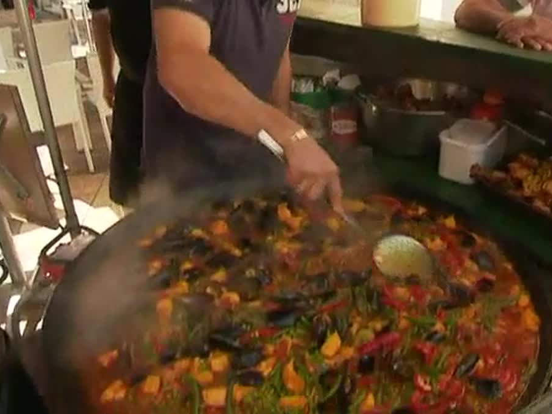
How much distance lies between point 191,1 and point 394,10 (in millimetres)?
718

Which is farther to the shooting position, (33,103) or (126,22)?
(33,103)

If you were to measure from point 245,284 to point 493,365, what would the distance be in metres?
0.49

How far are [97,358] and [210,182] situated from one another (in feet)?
2.03

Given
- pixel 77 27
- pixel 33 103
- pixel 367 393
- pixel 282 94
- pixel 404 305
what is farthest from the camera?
pixel 77 27

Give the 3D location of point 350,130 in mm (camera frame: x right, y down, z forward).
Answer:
(226, -231, 1955)

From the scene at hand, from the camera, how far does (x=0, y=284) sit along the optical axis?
182 cm

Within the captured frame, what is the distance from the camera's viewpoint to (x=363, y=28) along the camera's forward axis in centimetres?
180

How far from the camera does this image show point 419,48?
1677 mm

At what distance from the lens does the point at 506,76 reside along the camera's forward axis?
1.73 m

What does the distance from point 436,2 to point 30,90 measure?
2995 mm

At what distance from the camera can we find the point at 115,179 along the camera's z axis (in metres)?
2.27

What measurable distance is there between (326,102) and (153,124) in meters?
0.59

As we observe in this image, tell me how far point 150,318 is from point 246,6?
0.74 metres

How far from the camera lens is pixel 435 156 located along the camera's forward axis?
1842 mm

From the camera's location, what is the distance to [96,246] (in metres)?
1.33

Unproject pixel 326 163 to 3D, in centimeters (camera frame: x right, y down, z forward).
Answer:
(9, -8, 112)

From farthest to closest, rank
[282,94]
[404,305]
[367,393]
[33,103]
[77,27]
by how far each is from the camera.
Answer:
1. [77,27]
2. [33,103]
3. [282,94]
4. [404,305]
5. [367,393]

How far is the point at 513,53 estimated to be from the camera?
57.6 inches

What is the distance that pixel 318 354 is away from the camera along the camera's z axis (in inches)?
43.7

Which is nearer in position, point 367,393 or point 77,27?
point 367,393

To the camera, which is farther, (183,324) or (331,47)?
(331,47)

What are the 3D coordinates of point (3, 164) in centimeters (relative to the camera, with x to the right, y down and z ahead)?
(-64, -10, 156)
